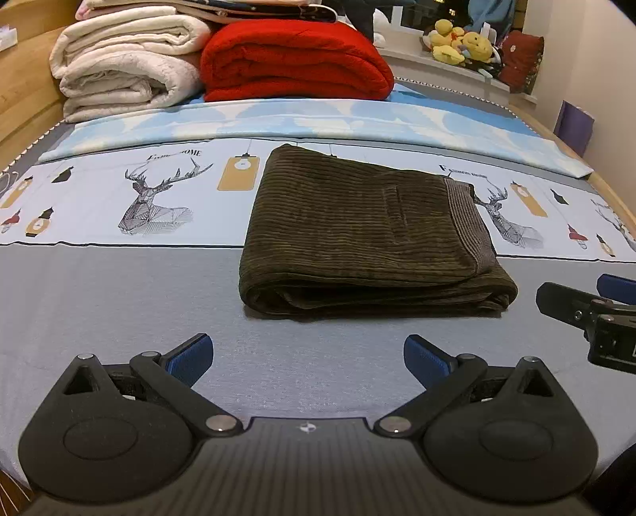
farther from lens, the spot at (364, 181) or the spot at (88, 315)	The spot at (364, 181)
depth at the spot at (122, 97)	674mm
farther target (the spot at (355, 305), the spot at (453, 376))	The spot at (355, 305)
